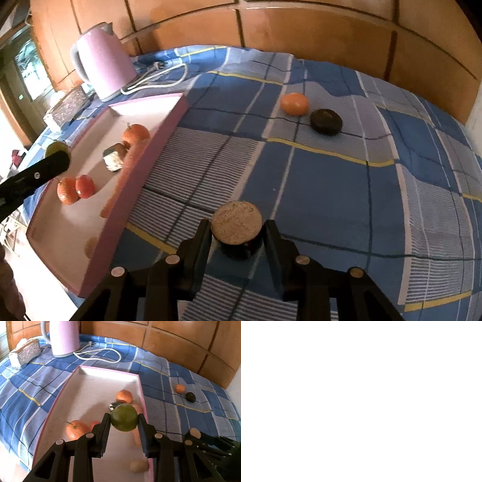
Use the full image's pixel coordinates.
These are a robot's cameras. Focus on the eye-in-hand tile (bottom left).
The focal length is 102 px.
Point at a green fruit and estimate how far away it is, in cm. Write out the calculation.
Location: (123, 417)
Edges: (110, 419), (138, 416)
Span in pixels = sqrt((138 - 110)**2 + (419 - 416)**2) = 28 px
Real span ~ 3.1 cm
Distance from the camera = focal length * real span / span in pixels = 102 * 3.1 / 28 = 11.3 cm
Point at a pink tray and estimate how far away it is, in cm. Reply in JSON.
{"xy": [107, 371], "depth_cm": 29.4}
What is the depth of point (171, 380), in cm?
37.9
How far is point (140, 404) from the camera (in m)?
0.22
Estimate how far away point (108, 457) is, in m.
0.14
